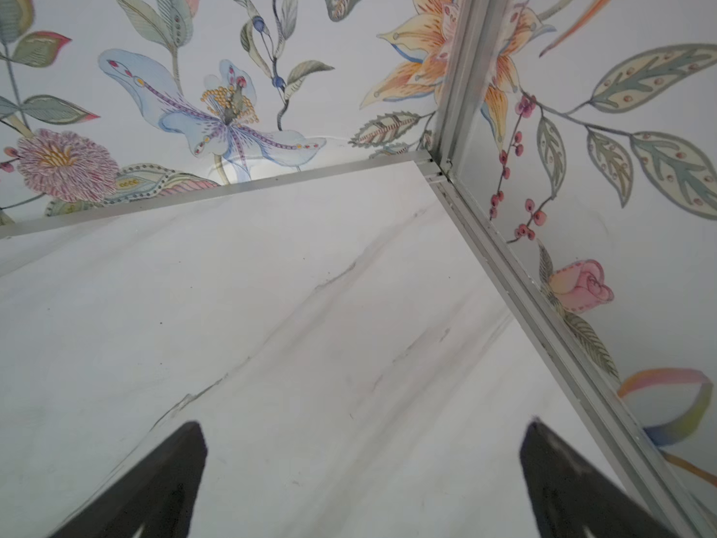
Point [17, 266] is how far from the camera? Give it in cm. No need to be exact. 32
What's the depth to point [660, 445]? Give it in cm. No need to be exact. 28
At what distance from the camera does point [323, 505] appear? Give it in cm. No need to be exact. 22
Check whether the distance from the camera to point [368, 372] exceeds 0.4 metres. No.
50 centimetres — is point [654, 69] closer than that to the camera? Yes.
